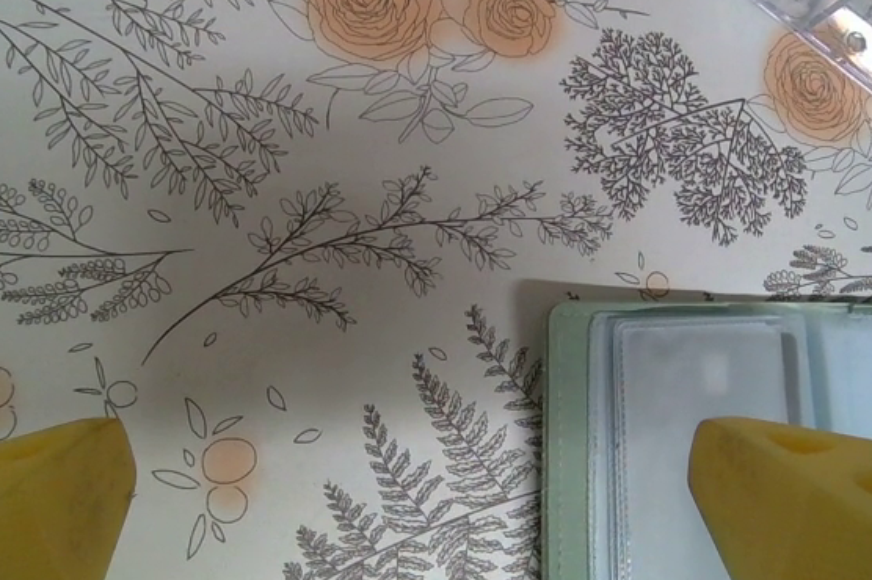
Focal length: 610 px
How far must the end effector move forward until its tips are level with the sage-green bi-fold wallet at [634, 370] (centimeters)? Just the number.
5.7
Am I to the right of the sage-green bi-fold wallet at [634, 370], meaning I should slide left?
no
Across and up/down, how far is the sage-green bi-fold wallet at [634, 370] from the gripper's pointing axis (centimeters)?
5.4 right, 3.4 down
